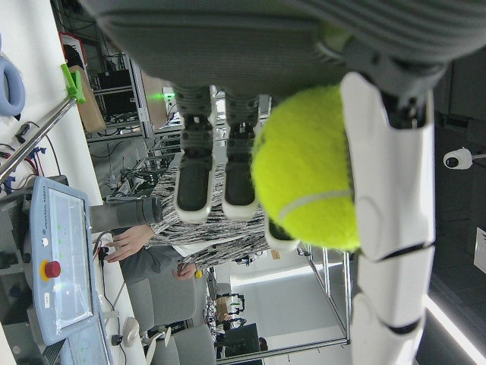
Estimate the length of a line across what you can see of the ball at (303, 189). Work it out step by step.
Actual size ≈ 4.6 cm
Edge pixels: (292, 96), (310, 244)
Size in pixels = √((310 − 292)² + (244 − 96)²) = 149 px
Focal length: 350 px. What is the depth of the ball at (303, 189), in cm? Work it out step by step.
Depth = focal length × actual size ÷ size in pixels = 350 × 4.6 ÷ 149 = 10.8 cm
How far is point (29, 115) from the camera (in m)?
0.80
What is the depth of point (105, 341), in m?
0.85
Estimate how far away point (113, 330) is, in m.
1.09
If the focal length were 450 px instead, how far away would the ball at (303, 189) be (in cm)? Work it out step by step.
Depth = focal length × actual size ÷ size in pixels = 450 × 4.6 ÷ 149 = 13.9 cm
